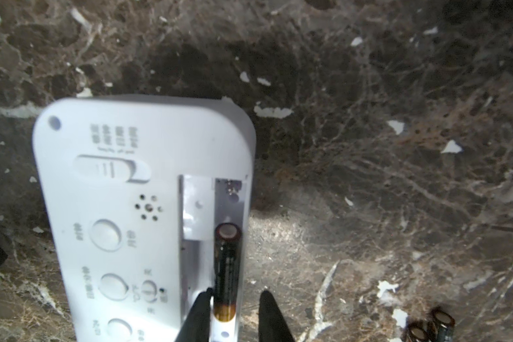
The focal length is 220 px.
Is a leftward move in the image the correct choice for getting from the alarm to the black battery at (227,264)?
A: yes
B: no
B

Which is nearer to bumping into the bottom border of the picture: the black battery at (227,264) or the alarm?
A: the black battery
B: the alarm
A

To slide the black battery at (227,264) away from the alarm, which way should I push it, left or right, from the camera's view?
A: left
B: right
B

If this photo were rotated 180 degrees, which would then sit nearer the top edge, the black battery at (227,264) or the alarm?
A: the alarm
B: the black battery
B

